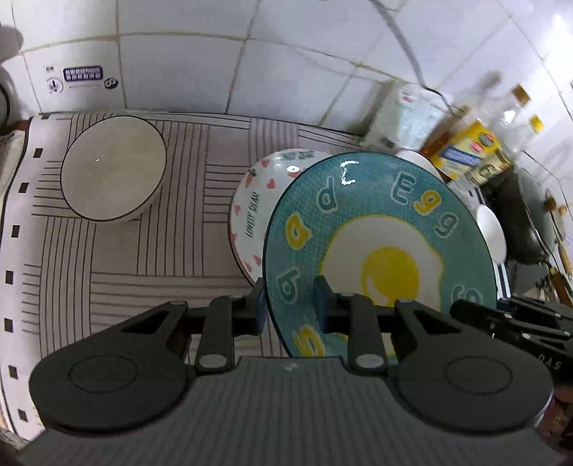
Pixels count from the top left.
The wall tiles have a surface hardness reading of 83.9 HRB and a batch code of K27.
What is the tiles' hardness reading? 83.9 HRB
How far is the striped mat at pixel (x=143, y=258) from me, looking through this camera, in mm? 251 mm.
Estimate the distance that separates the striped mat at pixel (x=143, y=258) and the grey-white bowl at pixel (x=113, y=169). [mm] 108 mm.
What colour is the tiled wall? White
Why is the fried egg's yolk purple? It's yellow, not purple.
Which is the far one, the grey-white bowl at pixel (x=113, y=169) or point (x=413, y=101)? Point (x=413, y=101).
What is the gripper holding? Plate
